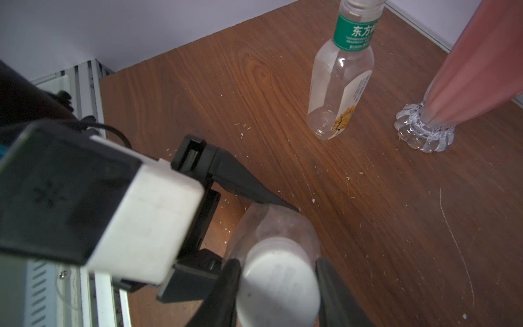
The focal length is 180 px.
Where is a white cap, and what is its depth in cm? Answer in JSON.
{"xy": [278, 291], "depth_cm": 7.5}
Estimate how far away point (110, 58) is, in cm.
43.0
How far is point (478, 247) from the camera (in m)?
0.254
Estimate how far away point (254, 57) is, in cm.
41.9
